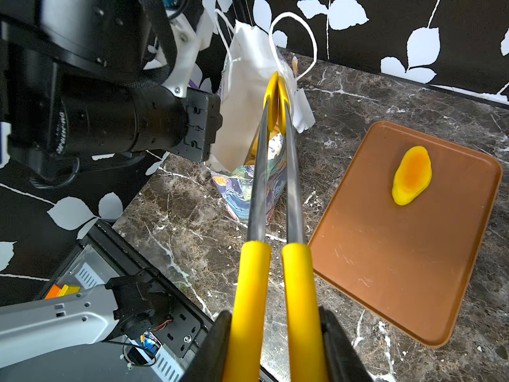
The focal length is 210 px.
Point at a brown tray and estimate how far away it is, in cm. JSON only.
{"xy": [395, 255], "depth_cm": 41.6}
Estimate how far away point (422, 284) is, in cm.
39.1
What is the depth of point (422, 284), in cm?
39.2
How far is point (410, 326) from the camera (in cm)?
37.4
